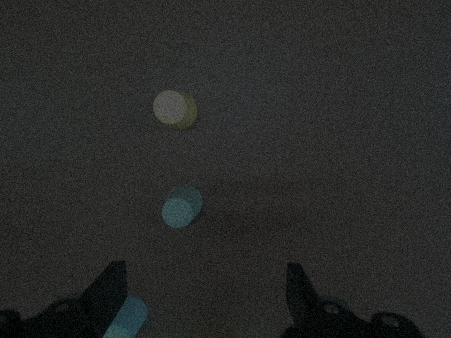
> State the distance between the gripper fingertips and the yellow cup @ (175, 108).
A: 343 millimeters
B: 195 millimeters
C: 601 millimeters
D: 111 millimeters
A: 343 millimeters
